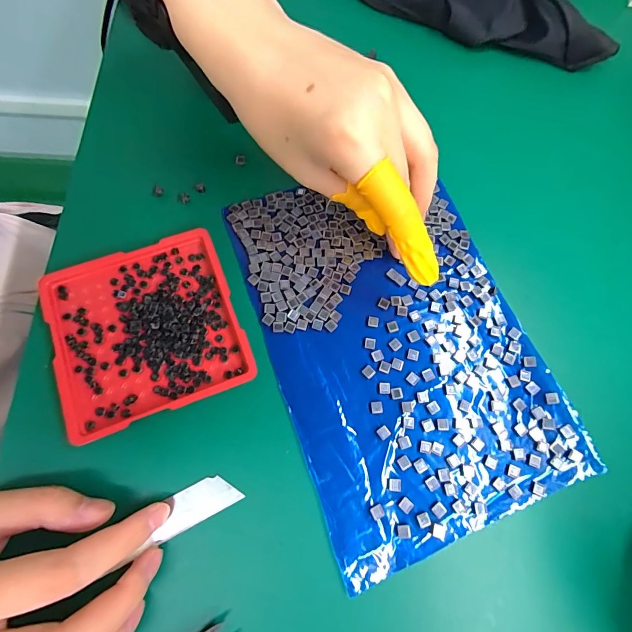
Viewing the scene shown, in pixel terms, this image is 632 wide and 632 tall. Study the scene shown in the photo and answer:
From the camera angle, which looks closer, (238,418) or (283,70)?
(283,70)

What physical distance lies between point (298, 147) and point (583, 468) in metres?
0.227

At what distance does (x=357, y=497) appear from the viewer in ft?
0.634

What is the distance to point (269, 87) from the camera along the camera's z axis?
171mm

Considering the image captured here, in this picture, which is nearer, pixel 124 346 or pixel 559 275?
pixel 124 346

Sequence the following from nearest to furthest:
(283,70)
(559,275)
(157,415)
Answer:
(283,70), (157,415), (559,275)

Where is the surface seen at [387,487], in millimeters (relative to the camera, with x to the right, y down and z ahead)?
(38, 92, 196)

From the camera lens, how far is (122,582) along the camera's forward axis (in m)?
0.159

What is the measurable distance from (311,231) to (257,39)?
103 millimetres

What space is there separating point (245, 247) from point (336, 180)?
0.238 feet

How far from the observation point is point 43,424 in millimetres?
197

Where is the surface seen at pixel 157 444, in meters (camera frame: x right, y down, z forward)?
(-0.085, 0.069, 0.199)

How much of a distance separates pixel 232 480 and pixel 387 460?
0.083 meters

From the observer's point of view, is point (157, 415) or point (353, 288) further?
point (353, 288)

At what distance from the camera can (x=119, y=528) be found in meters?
0.162

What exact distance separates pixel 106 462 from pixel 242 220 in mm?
159

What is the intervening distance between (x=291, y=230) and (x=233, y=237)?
3.7 cm

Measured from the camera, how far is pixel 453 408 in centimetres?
21.1

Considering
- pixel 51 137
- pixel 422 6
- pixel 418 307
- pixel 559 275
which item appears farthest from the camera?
pixel 51 137

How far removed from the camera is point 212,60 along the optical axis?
0.186 meters

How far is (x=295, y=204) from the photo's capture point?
0.245 m

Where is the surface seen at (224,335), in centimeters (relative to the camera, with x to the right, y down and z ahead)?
(-5.4, 1.1, 21.6)

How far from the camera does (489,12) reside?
0.286 metres
